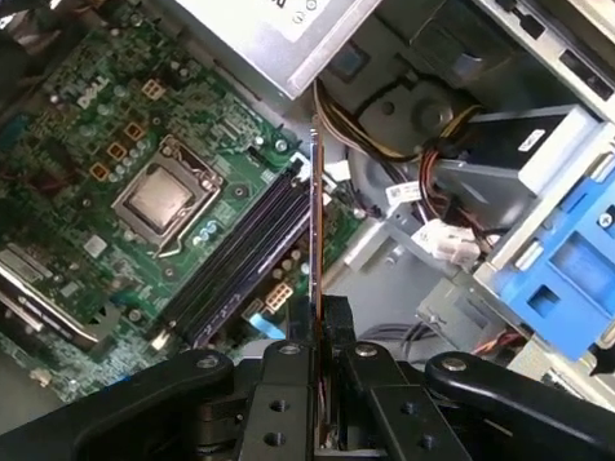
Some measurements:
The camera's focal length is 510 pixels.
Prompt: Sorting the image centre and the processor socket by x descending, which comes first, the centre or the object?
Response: the centre

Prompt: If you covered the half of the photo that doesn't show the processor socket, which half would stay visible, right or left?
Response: left

